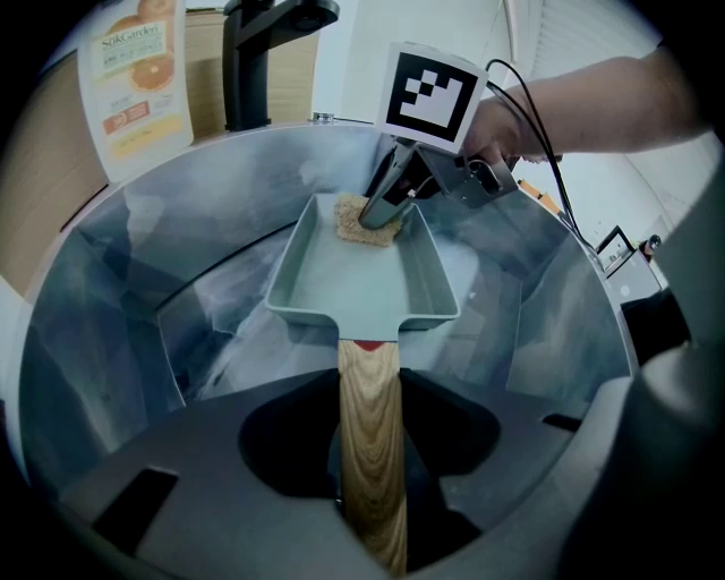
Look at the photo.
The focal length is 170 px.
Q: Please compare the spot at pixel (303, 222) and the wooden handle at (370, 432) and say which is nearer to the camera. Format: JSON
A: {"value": "wooden handle at (370, 432)"}
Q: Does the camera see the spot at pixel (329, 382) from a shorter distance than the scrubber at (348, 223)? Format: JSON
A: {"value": true}
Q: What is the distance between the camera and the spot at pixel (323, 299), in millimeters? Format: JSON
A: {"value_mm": 169}
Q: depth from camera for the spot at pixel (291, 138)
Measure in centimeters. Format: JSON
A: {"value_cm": 14.9}
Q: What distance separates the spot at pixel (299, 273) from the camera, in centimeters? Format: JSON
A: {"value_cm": 18.6}
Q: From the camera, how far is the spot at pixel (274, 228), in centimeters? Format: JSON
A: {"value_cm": 21.8}
